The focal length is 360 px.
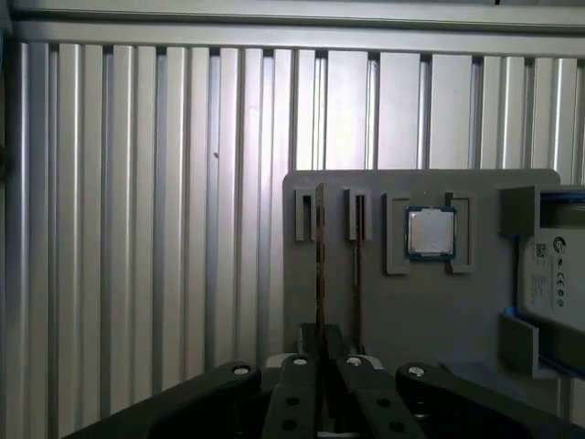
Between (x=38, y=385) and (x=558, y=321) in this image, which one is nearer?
(x=558, y=321)

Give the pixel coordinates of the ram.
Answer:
[320,265]

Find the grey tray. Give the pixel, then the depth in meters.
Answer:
(430, 312), 0.266 meters

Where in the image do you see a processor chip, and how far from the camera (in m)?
(430, 231), 0.252 m

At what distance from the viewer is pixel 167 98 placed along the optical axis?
266mm

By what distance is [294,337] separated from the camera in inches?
10.51

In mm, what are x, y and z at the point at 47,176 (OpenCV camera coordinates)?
(-184, -35, 267)

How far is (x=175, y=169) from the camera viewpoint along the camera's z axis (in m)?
0.267

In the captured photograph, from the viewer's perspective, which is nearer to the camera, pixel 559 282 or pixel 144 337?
pixel 559 282

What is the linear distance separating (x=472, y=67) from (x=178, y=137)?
226 millimetres

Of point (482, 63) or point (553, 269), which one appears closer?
point (553, 269)

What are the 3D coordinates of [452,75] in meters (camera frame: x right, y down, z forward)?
(0.118, -0.110, 0.267)

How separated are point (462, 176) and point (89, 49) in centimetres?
29.0

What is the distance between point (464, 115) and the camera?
26.7cm

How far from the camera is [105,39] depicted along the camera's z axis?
0.868ft

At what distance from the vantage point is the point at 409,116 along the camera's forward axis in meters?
0.267

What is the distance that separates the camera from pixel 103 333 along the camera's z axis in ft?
0.889

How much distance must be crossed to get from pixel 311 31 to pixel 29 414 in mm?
358

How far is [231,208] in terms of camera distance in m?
0.268

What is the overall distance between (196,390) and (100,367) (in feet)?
0.738
